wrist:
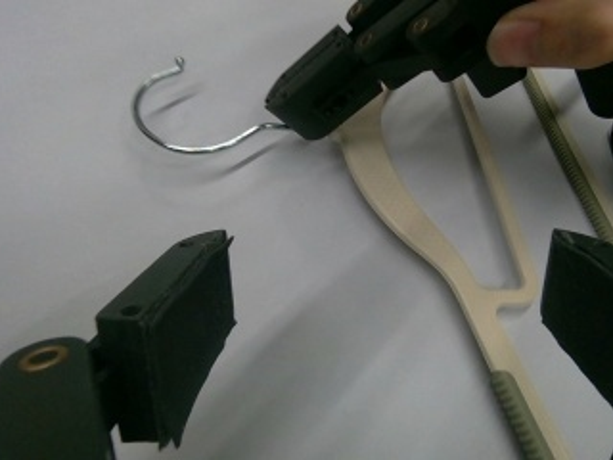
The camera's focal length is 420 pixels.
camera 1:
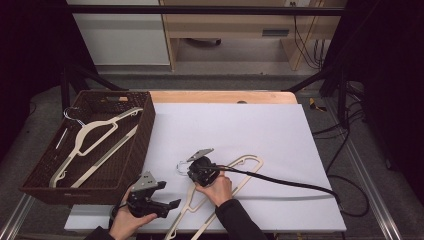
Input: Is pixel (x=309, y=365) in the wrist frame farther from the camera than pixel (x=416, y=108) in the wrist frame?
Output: no
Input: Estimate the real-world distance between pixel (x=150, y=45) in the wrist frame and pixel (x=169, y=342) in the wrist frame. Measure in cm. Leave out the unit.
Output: 18
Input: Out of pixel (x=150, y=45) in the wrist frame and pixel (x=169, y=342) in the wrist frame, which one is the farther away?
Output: pixel (x=150, y=45) in the wrist frame
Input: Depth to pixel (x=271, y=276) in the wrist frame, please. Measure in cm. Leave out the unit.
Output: 15
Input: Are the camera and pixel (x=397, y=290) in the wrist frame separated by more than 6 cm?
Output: yes
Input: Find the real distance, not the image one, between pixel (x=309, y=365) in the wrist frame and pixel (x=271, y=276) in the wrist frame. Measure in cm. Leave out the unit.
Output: 3
